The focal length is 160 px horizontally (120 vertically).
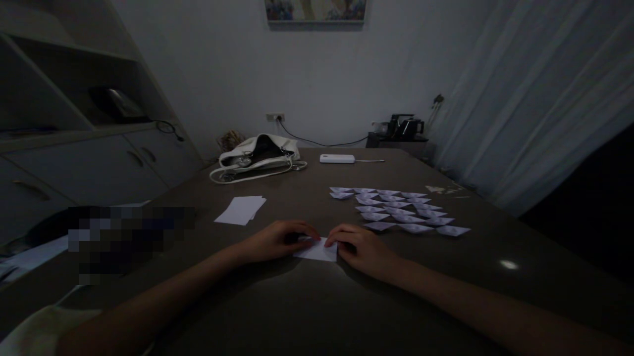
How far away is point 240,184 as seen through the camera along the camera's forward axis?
2.209 ft

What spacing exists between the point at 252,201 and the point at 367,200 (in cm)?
29.5

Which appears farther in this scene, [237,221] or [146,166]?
[146,166]

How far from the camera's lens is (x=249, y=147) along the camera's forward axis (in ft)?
1.875

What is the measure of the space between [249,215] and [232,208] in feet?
0.179

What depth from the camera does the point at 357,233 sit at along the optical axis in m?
0.243

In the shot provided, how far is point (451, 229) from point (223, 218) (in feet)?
1.568

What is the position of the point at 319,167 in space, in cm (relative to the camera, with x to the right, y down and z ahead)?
(-0.2, -7.1, 66.5)

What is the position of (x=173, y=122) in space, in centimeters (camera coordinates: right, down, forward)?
(-96.0, -50.2, 103.7)

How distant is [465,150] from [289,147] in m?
1.264

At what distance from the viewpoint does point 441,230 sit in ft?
1.015

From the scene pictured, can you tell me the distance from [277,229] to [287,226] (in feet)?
0.057

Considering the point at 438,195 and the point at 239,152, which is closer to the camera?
the point at 438,195

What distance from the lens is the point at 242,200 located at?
0.414 meters

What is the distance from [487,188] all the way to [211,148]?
74.78 inches

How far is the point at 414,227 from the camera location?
316 millimetres

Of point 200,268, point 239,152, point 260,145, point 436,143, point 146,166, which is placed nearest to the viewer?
point 200,268

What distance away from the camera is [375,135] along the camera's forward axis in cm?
125.2

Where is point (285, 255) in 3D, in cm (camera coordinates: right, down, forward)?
(-5.5, 15.8, 24.7)

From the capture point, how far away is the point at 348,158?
0.665 m

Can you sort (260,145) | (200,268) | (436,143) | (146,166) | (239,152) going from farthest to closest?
(436,143)
(146,166)
(260,145)
(239,152)
(200,268)

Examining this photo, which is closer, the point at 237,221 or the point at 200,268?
the point at 200,268

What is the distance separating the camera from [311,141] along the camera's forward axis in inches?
57.61
